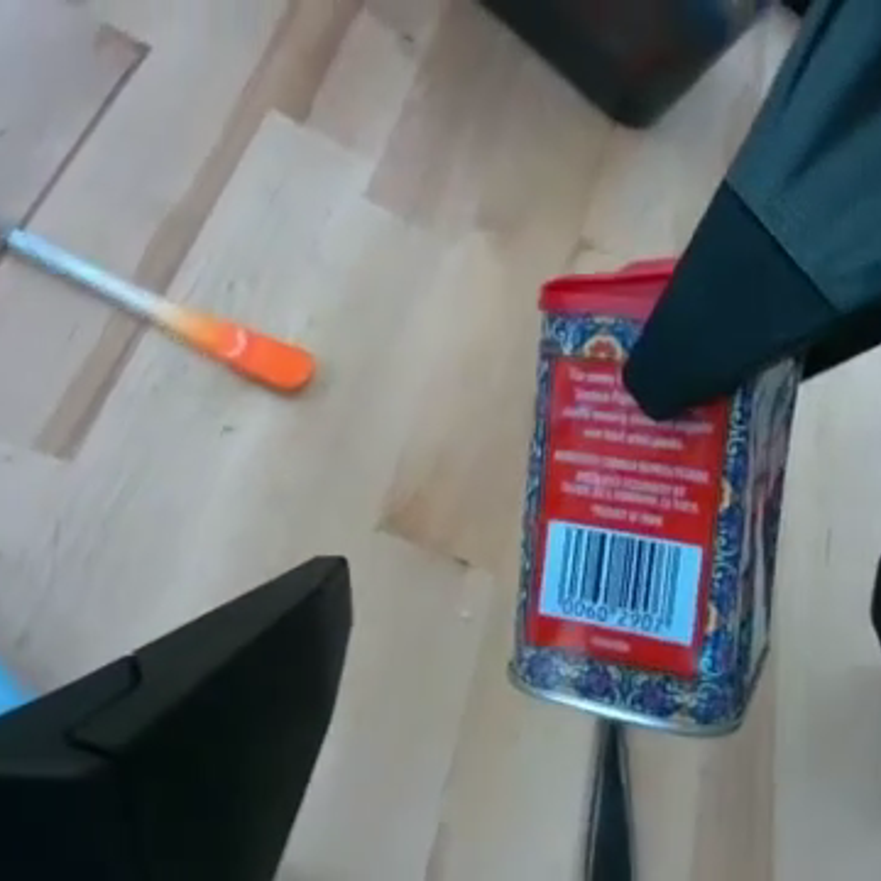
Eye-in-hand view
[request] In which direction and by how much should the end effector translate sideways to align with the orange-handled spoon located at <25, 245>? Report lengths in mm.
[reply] In the left-right direction, the orange-handled spoon located at <25, 245> is displaced from the claw by 166 mm left.
